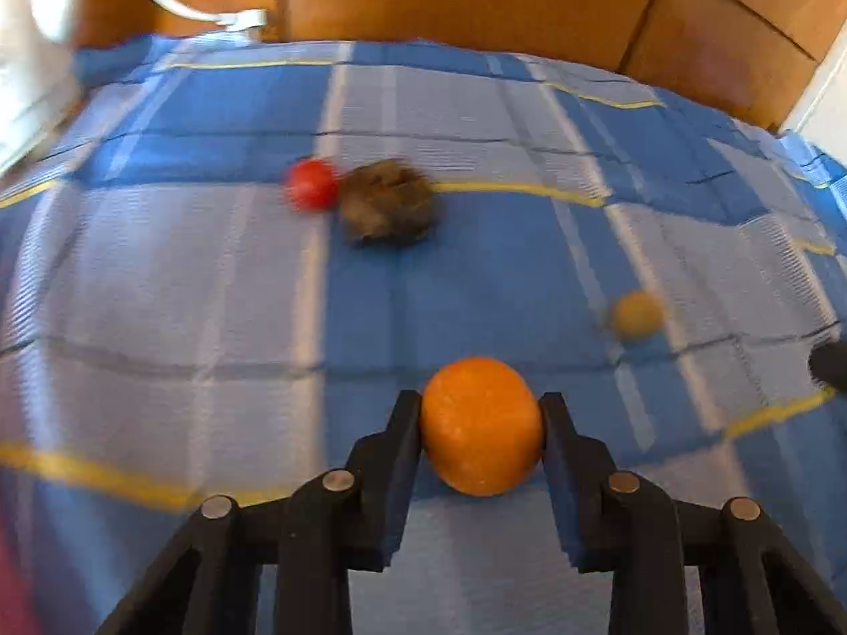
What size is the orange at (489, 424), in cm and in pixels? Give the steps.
Actual size ≈ 3.2 cm
Endpoints: (424, 436), (541, 416)
Size in the image = sqrt((541 - 424)^2 + (436 - 416)^2) = 119 px
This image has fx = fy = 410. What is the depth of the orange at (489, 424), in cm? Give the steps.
Depth = focal length * actual size / size in the image = 410 * 3.2 / 119 = 11.0 cm
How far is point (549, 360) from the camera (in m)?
0.171
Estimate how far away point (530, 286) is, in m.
0.193
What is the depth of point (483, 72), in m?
0.322
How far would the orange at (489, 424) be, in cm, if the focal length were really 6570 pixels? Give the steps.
Depth = focal length * actual size / size in the image = 6570 * 3.2 / 119 = 176.7 cm
